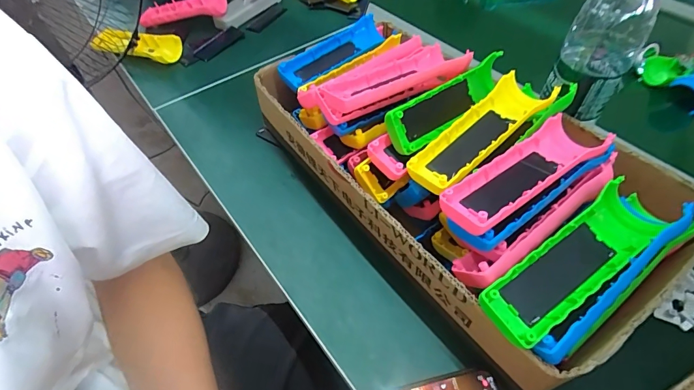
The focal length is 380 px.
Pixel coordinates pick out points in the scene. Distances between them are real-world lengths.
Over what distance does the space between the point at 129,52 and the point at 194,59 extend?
0.10m

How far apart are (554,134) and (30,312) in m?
0.41

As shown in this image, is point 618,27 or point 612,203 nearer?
point 612,203

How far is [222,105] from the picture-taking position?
55.2cm

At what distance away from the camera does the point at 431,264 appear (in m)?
0.28

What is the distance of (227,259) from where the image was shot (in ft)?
4.15

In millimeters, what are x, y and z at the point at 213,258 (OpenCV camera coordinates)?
(-449, 214, 1266)

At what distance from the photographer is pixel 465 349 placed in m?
0.32

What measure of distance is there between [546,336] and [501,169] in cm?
13.2

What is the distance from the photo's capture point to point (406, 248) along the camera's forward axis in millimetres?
305

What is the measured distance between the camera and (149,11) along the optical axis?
683 millimetres

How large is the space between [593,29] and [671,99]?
1.081 ft

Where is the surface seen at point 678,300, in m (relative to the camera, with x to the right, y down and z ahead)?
(0.291, 0.093, 0.331)

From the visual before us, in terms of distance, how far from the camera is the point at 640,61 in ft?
1.87

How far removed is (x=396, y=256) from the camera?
336 millimetres

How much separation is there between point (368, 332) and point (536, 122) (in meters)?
0.24

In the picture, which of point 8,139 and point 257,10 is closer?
point 8,139

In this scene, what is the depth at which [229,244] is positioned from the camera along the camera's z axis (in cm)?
126.1

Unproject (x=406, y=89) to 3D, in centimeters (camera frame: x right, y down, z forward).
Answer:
(5.9, -10.5, 37.5)

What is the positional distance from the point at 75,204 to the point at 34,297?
6.0 centimetres

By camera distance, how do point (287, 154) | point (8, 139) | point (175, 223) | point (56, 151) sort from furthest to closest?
point (287, 154) → point (175, 223) → point (56, 151) → point (8, 139)

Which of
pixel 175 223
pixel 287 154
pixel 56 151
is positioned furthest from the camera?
pixel 287 154

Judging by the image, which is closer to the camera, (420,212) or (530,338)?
(530,338)
